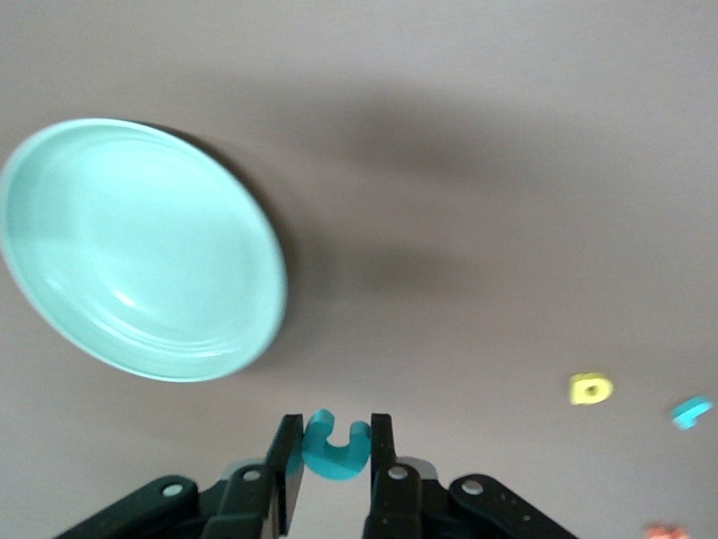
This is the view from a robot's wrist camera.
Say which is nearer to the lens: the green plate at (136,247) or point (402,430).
the green plate at (136,247)

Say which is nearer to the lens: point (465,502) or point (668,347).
point (465,502)

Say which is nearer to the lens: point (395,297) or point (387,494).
point (387,494)

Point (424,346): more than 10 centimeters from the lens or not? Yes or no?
Yes.

